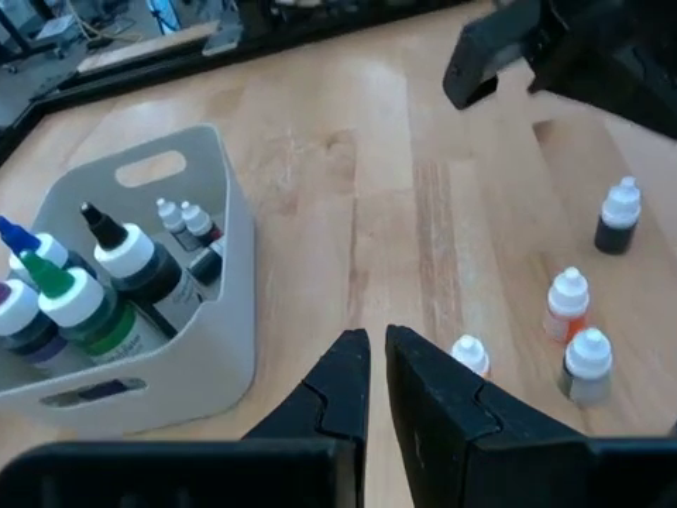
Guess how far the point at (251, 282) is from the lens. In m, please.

0.320

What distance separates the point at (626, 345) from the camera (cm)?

23.4

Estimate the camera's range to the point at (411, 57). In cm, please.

48.8

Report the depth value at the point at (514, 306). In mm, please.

265

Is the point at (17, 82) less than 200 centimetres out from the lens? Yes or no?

No.

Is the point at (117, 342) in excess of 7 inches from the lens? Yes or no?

Yes.

